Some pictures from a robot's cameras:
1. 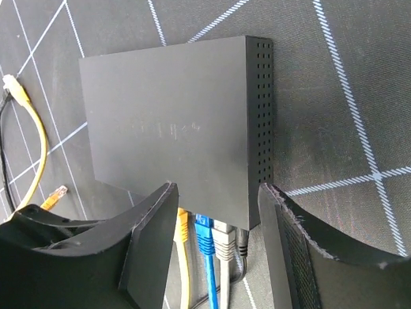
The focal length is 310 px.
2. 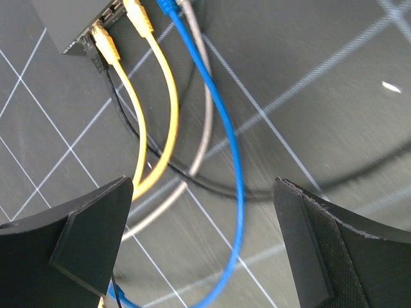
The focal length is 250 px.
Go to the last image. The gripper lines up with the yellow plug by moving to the left.
